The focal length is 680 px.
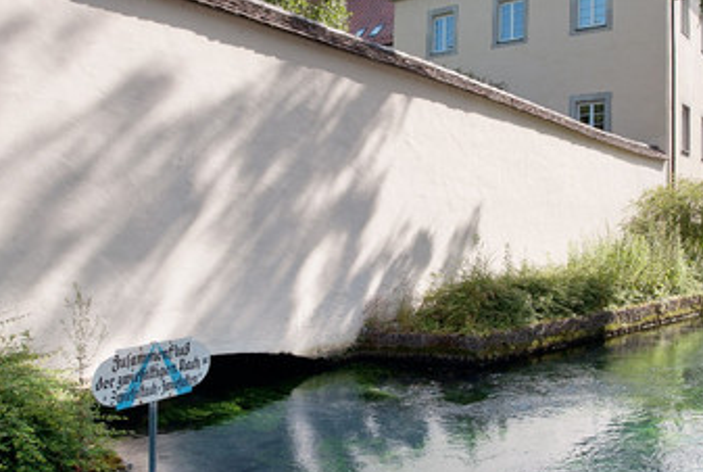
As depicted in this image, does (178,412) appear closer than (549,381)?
Yes

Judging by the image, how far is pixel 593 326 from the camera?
370 inches

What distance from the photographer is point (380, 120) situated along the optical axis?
8541mm

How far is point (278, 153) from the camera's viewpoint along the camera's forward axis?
7.25 metres

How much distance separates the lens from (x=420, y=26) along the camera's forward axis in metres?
22.7

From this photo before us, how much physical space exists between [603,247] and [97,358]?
8.95 m

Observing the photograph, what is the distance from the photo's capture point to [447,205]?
9.61m

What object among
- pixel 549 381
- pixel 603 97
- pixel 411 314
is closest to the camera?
pixel 549 381

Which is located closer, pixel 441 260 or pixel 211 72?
pixel 211 72

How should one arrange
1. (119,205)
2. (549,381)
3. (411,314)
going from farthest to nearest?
(411,314), (549,381), (119,205)

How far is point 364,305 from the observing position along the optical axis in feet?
27.6

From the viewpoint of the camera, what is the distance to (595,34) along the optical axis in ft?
61.1

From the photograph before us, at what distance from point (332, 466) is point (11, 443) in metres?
2.06

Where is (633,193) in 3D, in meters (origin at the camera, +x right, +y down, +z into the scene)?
(6.26, -0.96, 14.90)

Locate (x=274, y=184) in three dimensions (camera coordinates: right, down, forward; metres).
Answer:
(-0.80, -0.54, 7.21)

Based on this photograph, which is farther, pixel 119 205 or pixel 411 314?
pixel 411 314

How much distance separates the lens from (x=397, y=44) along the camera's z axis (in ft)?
77.9

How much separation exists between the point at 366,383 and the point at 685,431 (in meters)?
2.98

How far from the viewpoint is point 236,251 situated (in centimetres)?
687

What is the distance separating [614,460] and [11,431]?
3739mm

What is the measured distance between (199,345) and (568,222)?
10.00 metres

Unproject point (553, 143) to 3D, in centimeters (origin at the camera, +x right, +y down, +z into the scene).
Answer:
(361, -166, 1197)

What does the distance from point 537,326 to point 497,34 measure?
14.4 metres
